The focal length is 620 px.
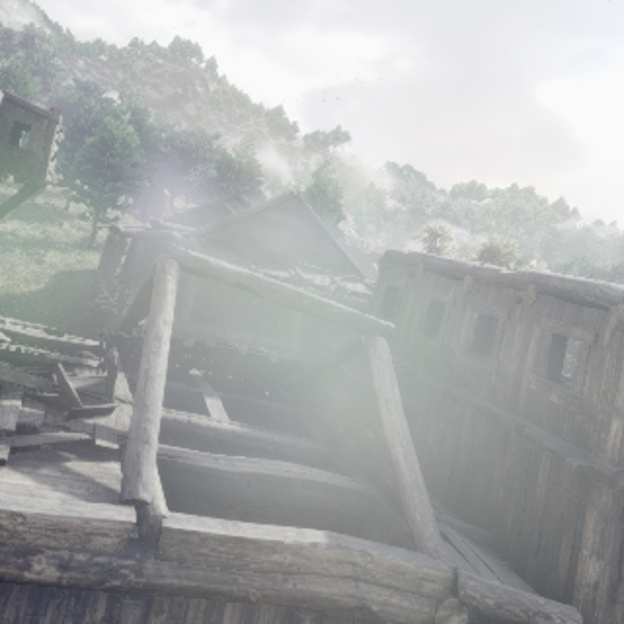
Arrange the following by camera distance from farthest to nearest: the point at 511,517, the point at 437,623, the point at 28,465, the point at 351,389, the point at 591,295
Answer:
the point at 351,389, the point at 511,517, the point at 591,295, the point at 437,623, the point at 28,465

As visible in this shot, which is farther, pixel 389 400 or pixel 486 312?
pixel 486 312

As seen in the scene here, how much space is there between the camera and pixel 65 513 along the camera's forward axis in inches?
320

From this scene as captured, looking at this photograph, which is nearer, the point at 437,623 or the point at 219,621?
the point at 219,621

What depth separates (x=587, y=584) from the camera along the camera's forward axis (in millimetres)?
11505

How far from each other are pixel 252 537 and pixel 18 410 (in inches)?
171

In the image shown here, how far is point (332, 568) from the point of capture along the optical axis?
9420 mm

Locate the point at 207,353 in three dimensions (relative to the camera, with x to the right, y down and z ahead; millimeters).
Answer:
(-2706, 948, 16340)

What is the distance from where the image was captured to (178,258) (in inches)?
497

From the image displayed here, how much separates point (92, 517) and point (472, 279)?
1014 cm

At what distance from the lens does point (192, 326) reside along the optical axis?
80.8 feet

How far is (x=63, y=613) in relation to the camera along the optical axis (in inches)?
326

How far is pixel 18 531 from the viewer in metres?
7.93

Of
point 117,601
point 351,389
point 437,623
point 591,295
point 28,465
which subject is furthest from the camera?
point 351,389

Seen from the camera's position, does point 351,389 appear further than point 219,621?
Yes

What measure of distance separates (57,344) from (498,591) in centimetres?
1143

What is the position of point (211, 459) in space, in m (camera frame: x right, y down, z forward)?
(-1.75, 2.40, 11.30)

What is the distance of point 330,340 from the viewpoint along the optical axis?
96.6 feet

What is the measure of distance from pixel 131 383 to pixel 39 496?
6.09 metres

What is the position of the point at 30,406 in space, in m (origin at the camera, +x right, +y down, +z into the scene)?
(-4.74, 1.50, 10.72)

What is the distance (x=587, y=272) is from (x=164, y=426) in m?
45.2

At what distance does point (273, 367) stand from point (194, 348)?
2.26 metres

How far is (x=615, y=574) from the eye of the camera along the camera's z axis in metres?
11.8
